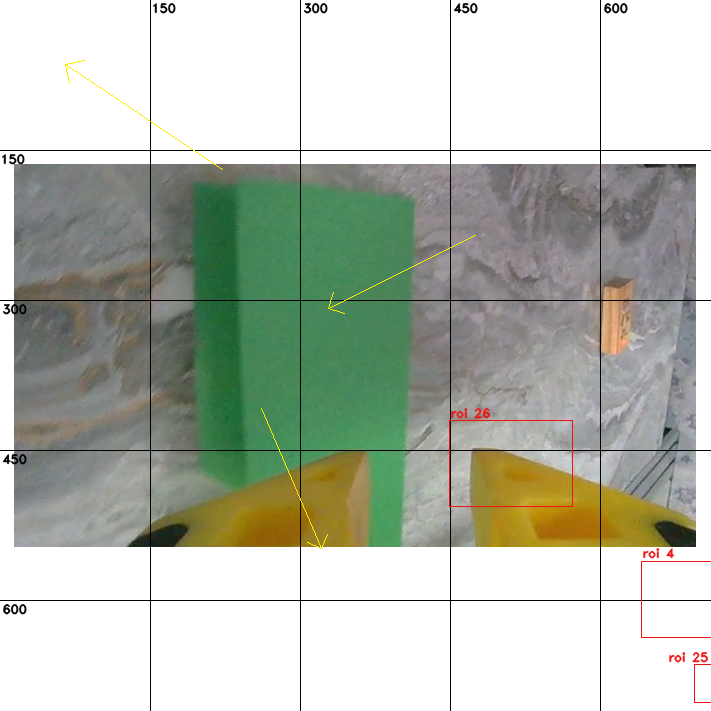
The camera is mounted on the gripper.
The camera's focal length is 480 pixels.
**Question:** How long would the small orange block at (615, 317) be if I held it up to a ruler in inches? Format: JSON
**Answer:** {"estimate_in": 2.5}

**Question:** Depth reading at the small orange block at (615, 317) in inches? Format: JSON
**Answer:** {"estimate_in": 15.6}

